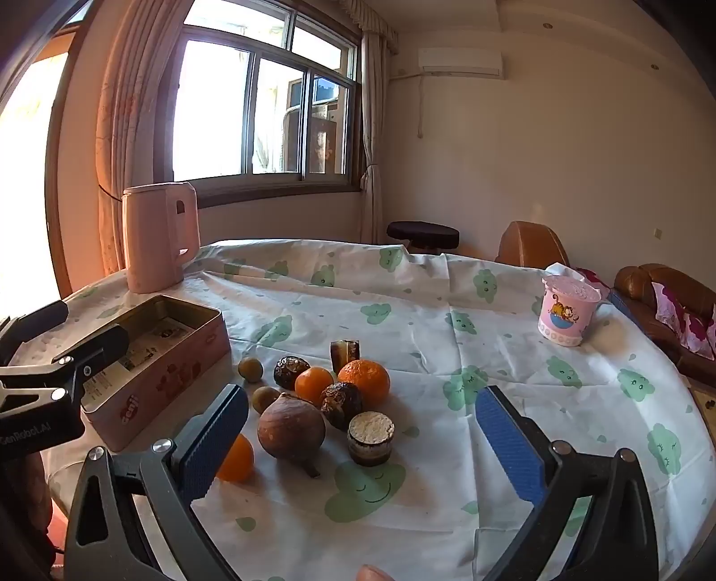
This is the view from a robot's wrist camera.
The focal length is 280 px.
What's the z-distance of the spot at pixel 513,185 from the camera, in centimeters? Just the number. 194.5
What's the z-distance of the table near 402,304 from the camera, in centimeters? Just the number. 42.8
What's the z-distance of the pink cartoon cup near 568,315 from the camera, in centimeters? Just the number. 31.3
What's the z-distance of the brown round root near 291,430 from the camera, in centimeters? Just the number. 16.2
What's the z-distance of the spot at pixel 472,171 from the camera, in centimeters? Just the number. 207.9
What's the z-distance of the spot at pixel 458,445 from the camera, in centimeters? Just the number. 19.4
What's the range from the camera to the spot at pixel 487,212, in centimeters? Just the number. 216.1
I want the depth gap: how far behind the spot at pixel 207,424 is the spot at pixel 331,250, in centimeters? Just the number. 43.2
